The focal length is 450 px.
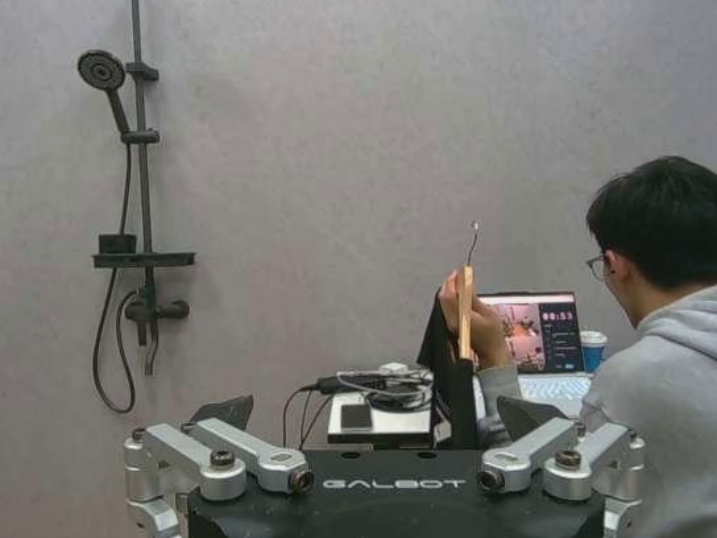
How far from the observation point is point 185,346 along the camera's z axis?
148.6 centimetres

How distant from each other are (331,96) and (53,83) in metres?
0.88

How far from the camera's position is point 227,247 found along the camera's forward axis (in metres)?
1.47

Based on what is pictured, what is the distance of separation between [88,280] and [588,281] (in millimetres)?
1641

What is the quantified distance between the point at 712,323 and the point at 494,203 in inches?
36.59

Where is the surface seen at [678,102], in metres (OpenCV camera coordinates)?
(1.035, -0.539, 1.480)

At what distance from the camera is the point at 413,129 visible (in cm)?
145.4

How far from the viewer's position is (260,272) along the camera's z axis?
1475mm

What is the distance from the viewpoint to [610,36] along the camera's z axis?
1460 millimetres

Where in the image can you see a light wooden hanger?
(464, 313)

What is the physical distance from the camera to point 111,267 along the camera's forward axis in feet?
4.47

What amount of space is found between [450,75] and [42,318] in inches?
60.54

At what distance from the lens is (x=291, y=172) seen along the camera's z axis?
1457 mm

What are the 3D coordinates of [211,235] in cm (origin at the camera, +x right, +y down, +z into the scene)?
(-47.2, -10.8, 146.7)

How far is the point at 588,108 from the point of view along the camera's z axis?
4.825 ft
